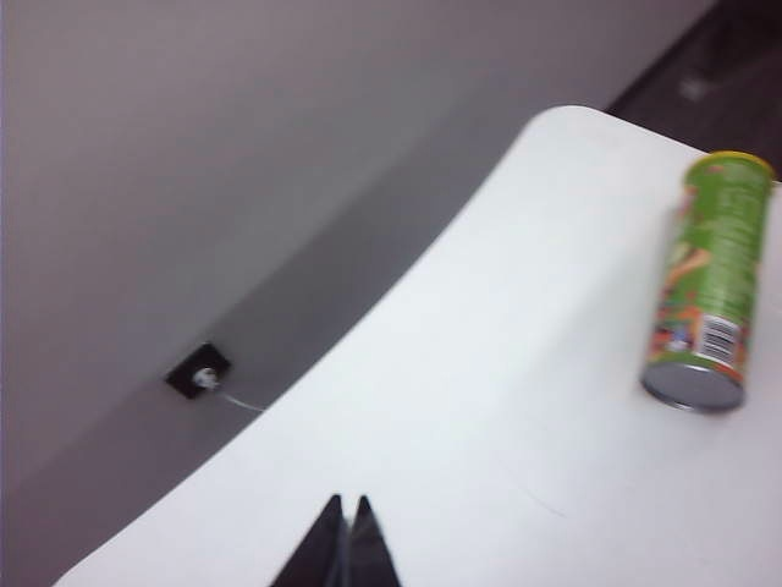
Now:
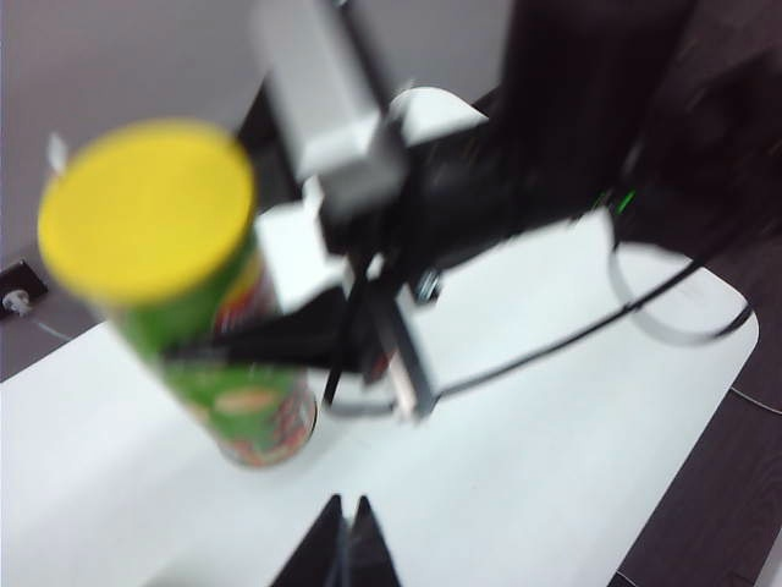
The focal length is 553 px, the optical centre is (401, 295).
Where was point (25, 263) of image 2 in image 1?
[209, 343]
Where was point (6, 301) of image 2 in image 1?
[197, 379]
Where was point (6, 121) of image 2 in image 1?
[180, 222]
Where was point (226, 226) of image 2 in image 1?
moved
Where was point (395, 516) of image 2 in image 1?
out of view
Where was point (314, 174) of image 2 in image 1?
moved
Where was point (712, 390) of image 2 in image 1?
out of view
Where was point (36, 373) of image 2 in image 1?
[227, 455]
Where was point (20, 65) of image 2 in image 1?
[184, 170]
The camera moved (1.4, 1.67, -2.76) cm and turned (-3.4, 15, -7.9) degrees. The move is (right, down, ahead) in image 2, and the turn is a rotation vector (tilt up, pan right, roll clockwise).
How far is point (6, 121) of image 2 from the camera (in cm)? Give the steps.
In image 1: (180, 222)
Lens distortion: small
Without the rotation = (180, 222) rotated by (3.4, -15, 7.9) degrees = (1, 128)
Parallax in y = 128 - 121 = 7 px, too small to triangulate
Depth ~ 64.9 cm
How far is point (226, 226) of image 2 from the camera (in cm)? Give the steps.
In image 1: it moved, so can't triangulate
Depth ~ 19.2 cm
